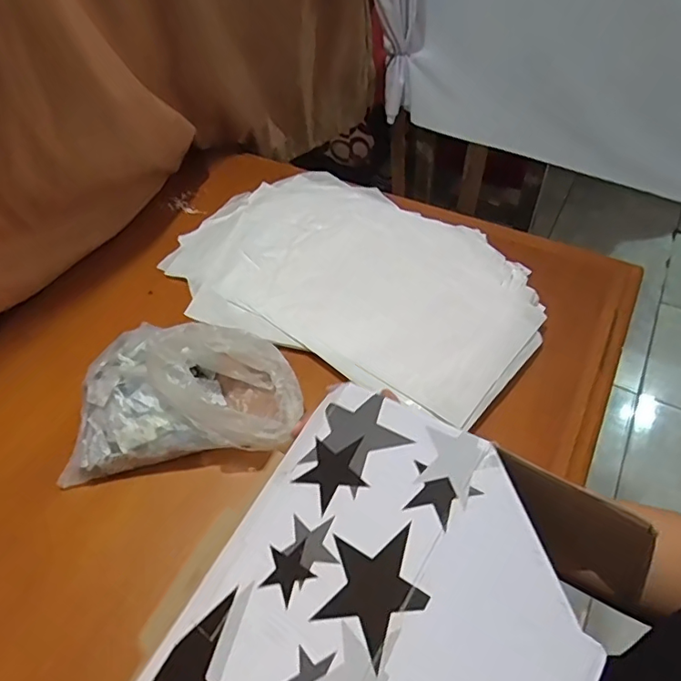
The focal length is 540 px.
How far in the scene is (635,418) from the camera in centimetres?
152.2

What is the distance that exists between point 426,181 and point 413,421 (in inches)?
64.64

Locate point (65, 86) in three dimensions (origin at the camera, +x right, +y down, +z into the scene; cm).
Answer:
(-32.7, -30.2, 63.6)

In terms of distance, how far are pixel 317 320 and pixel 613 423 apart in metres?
1.18

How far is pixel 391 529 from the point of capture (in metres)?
0.28

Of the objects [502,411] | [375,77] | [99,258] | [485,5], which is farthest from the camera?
[375,77]

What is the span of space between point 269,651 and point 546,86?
1000 mm

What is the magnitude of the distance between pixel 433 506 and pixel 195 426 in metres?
0.36

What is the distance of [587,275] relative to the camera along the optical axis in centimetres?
75.6

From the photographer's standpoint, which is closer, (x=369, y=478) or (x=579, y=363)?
(x=369, y=478)

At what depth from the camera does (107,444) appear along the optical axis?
0.58 meters

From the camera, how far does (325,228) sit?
0.81m

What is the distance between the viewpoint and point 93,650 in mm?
493

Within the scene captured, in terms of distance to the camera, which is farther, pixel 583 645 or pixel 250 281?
pixel 250 281

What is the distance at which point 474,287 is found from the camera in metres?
0.73

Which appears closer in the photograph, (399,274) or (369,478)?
(369,478)

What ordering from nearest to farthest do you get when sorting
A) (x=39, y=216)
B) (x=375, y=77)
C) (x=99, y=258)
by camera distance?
(x=39, y=216)
(x=99, y=258)
(x=375, y=77)

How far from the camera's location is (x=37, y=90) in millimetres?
625

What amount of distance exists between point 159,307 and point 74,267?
0.18 m

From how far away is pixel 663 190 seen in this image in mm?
1087

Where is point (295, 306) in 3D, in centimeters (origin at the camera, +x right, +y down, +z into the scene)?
(-6.1, -4.6, 72.5)

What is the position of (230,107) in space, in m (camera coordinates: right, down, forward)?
(-0.201, -0.425, 0.978)

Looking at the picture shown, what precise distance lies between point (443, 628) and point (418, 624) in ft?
0.04
